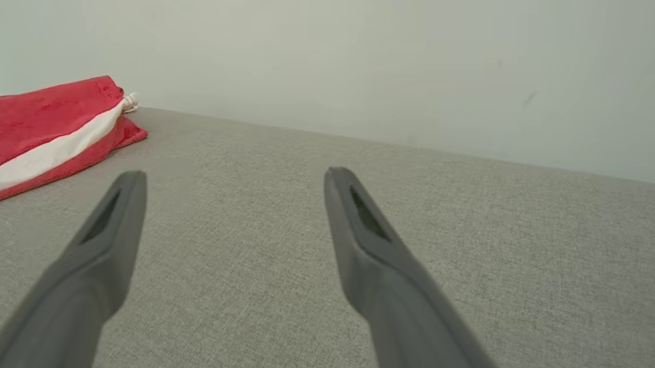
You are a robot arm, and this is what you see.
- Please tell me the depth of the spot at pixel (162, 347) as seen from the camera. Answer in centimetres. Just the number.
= 21.9
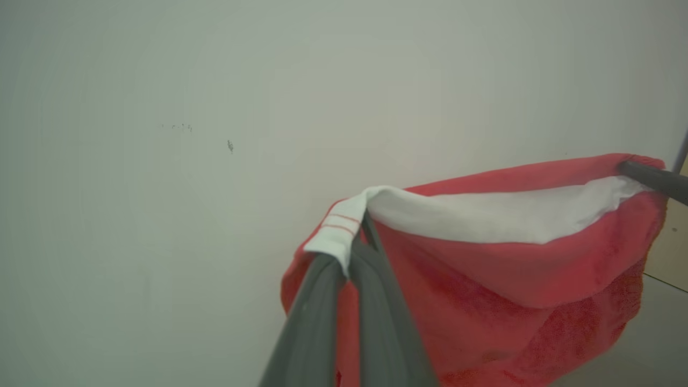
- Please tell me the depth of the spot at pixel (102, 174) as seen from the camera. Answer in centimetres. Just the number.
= 19.2
